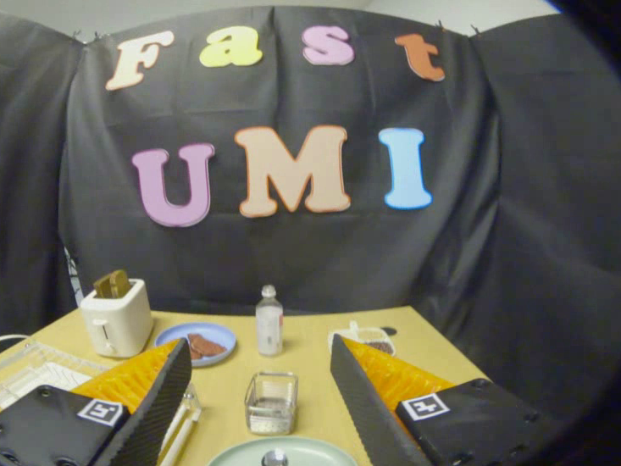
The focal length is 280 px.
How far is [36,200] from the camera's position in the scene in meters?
0.636

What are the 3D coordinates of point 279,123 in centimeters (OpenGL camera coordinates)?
(-8.7, 39.7, -81.1)

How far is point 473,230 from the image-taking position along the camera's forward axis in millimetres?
900

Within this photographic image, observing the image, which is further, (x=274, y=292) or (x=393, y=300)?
(x=393, y=300)

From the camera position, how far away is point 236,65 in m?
0.760

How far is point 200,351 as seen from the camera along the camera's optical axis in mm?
555

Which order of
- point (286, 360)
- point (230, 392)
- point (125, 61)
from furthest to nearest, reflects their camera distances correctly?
point (125, 61), point (286, 360), point (230, 392)

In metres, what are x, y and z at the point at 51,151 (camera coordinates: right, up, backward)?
(-0.978, 0.379, -0.672)

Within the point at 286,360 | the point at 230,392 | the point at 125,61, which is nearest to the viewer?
the point at 230,392

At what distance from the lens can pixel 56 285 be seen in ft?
2.399

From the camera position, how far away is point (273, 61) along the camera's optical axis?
2.529 ft

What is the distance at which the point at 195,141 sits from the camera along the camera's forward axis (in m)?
0.786

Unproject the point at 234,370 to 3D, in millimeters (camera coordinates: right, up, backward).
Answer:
(-153, -345, -518)

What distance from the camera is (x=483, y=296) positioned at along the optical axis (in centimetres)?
91.7

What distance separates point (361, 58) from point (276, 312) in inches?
38.40

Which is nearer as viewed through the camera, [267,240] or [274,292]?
[274,292]

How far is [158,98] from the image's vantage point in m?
0.746

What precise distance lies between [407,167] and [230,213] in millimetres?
601

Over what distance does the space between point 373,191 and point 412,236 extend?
0.707ft

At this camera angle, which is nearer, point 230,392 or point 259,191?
point 230,392

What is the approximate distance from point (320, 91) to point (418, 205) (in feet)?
1.759

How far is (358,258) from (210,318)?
0.508 meters

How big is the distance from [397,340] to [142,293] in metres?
0.665
